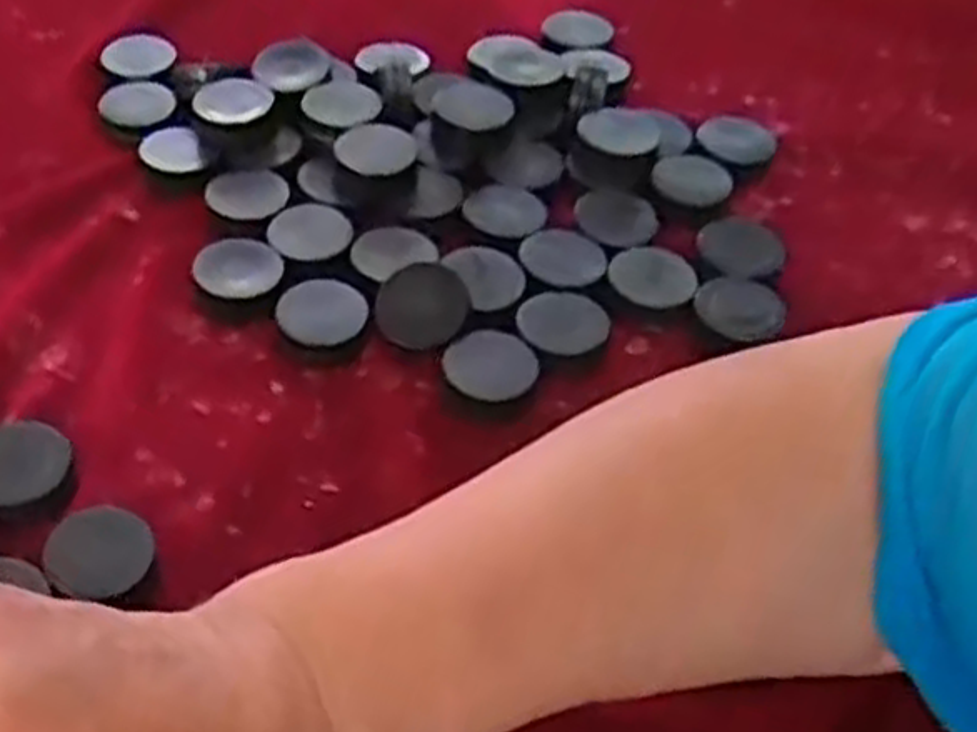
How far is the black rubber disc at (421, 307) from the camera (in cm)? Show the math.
Edges: (373, 307), (470, 307)
Real size ≈ 3.4 cm
Size in pixels = 470 − 373 = 97 px
Focal length ≈ 1190 px
Distance = focal length × real size / size in pixels = 1190 × 3.4 / 97 = 41.7 cm
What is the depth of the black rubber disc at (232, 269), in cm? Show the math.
Edges: (191, 269), (284, 269)
Real size ≈ 3.5 cm
Size in pixels = 284 − 191 = 93 px
Distance = focal length × real size / size in pixels = 1190 × 3.5 / 93 = 44.8 cm
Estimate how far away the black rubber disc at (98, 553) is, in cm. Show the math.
Edges: (42, 553), (156, 553)
Real size ≈ 3.5 cm
Size in pixels = 156 − 42 = 114 px
Distance = focal length × real size / size in pixels = 1190 × 3.5 / 114 = 36.5 cm
